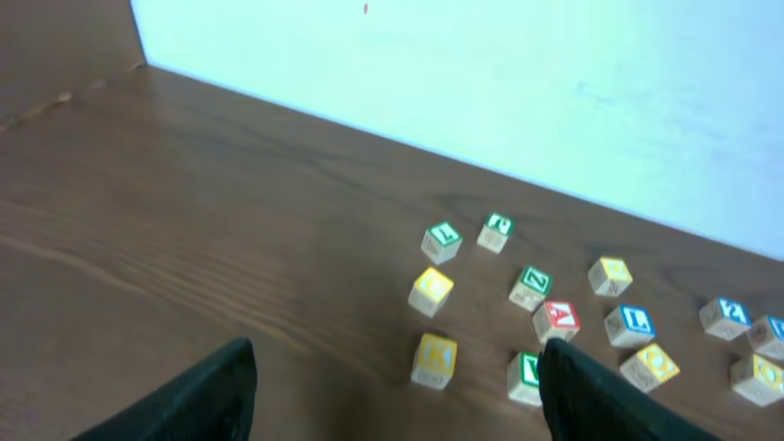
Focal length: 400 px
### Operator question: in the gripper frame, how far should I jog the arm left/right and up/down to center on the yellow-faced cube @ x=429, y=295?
Right by 3.2 centimetres, then down by 15.4 centimetres

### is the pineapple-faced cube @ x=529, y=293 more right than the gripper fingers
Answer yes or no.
Yes

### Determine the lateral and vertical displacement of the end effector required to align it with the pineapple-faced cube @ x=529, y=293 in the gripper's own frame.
Right by 13.6 centimetres, then down by 17.0 centimetres

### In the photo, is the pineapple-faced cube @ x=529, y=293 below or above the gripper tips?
Above

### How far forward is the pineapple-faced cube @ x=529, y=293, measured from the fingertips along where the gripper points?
~25.8 centimetres

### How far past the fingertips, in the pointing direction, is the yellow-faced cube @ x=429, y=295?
~23.3 centimetres

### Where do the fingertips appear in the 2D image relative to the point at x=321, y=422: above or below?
Above

